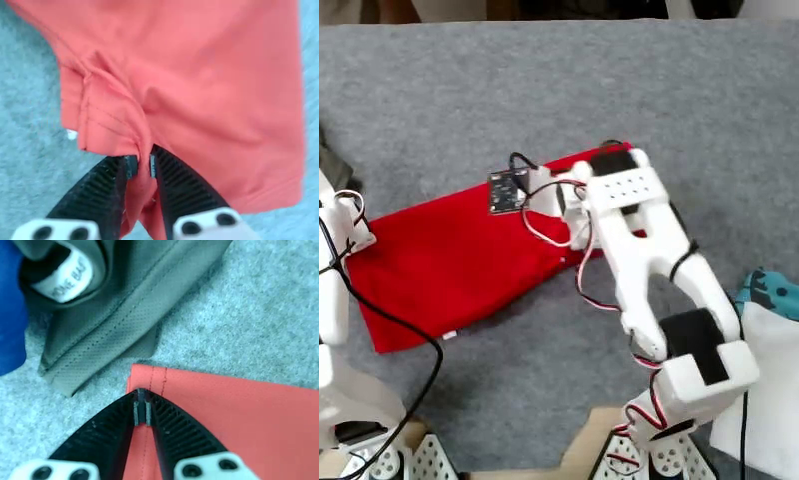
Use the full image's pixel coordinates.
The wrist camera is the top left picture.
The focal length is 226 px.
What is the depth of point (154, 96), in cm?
14.5
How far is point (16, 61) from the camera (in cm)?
13.4
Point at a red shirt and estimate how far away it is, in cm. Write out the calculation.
Pixel: (199, 85)
Edge pixels: (61, 119), (302, 119)
Size in the image = 302 − 61 = 241 px
Actual size ≈ 17.0 cm
Distance = focal length × actual size ÷ size in the image = 226 × 17.0 ÷ 241 = 15.9 cm
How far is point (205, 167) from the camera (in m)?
0.169
